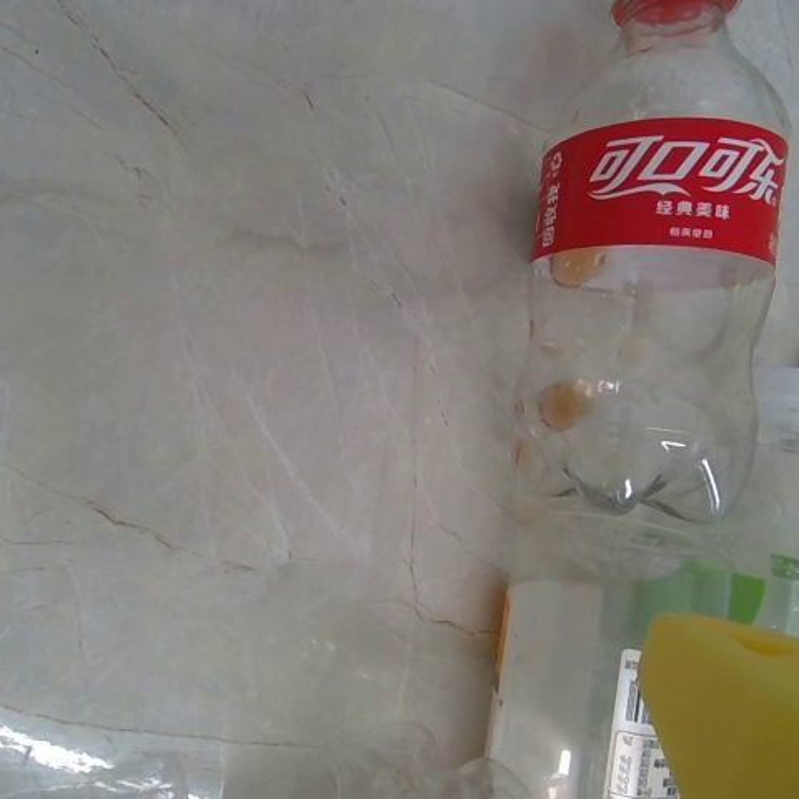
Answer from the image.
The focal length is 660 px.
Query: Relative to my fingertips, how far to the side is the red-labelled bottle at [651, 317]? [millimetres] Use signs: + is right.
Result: 86
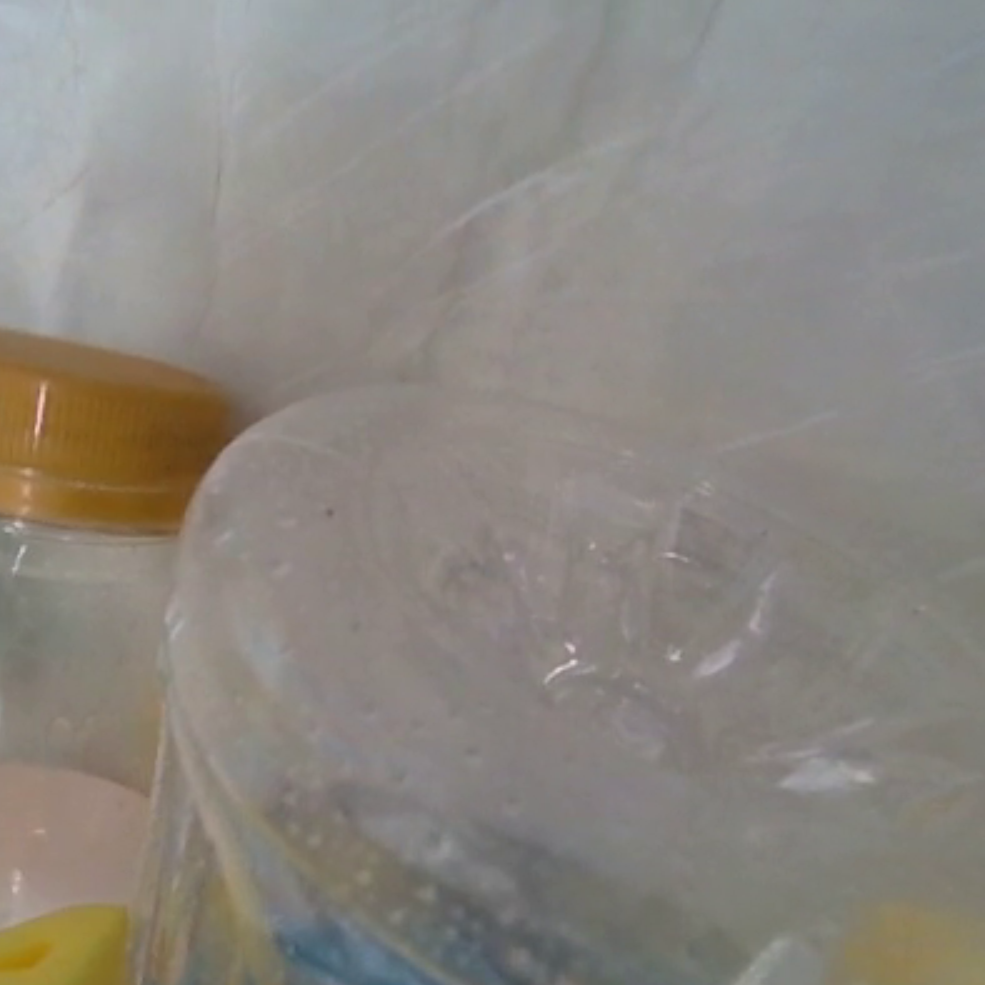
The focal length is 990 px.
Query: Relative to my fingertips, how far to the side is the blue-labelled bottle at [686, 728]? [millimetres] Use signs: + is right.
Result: 20
